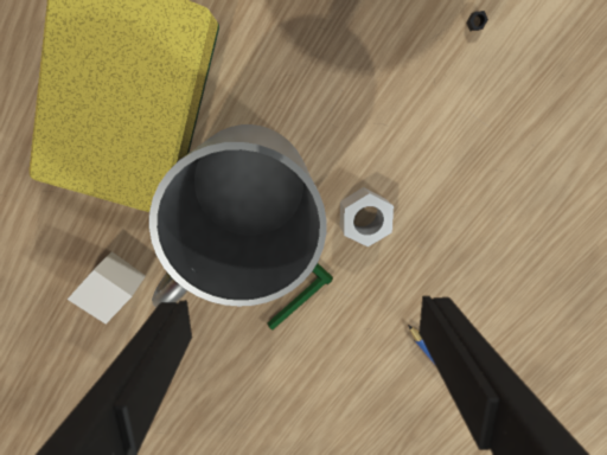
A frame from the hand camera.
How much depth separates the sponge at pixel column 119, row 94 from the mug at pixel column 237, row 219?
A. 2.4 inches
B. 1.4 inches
A
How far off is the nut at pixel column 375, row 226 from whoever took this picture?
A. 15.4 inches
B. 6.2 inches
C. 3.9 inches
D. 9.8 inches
D
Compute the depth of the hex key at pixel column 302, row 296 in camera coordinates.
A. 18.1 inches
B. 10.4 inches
B
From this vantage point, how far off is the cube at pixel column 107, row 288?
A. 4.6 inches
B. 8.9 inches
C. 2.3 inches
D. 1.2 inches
B
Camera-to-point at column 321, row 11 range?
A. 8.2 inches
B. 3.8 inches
A
